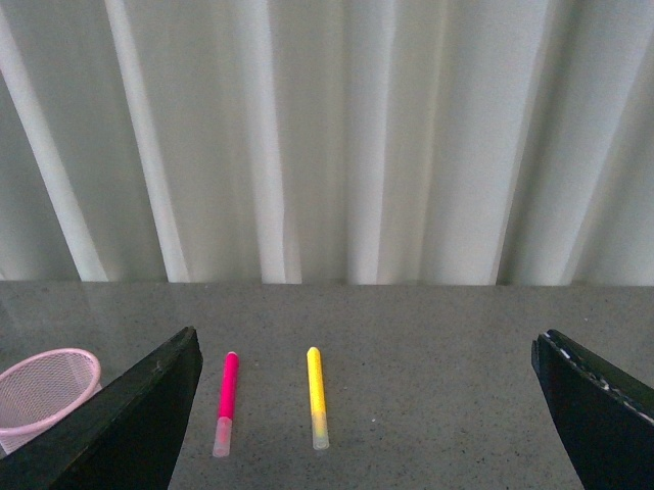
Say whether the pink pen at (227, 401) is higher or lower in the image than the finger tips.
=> The pink pen at (227, 401) is lower in the image.
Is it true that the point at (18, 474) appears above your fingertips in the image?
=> No.
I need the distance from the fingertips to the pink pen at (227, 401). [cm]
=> I estimate 37.5 cm.
